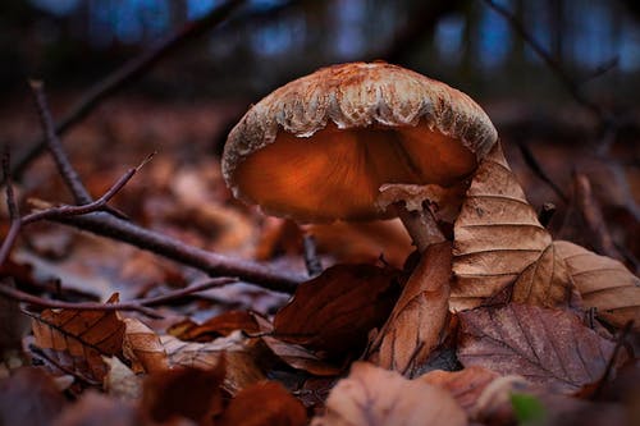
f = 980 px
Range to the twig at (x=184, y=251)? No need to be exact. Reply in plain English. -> That's 0.43 m.
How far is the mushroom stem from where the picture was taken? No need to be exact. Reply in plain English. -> Looks like 0.38 m.
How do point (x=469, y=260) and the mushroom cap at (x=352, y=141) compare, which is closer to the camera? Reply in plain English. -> That's point (x=469, y=260).
